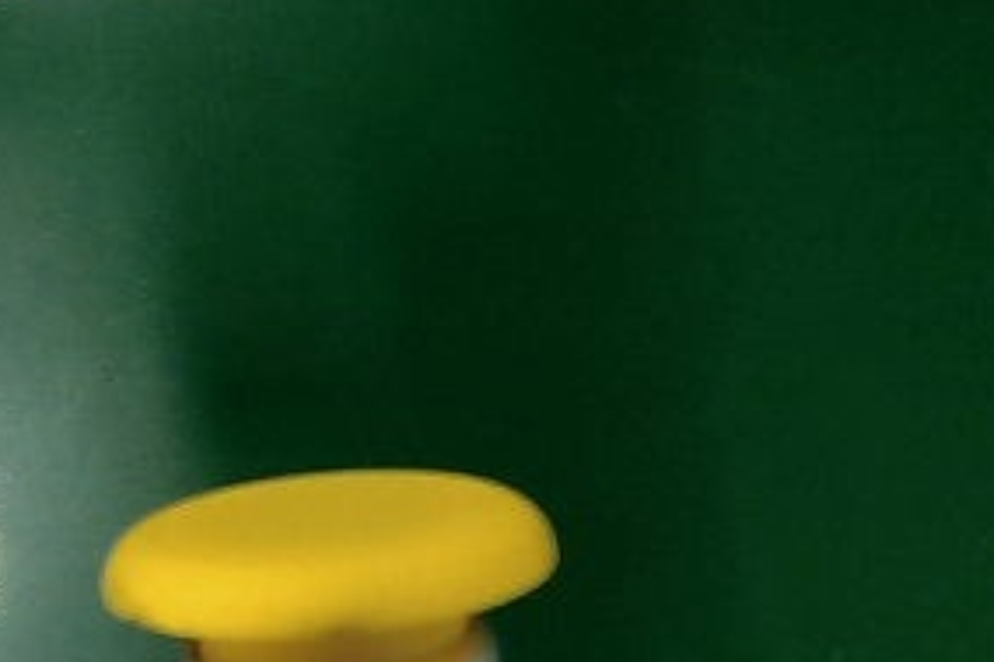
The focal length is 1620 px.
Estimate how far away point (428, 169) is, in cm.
26.5
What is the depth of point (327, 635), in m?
0.14
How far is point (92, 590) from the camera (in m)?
0.28
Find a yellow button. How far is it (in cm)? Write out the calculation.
Pixel: (323, 572)
Opposite edges: (106, 592), (553, 561)
Apparent size = √((553 - 106)² + (592 - 561)²) = 448 px
Actual size ≈ 4.2 cm
Distance from the camera = focal length · actual size / apparent size = 1620 · 4.2 / 448 = 15.2 cm
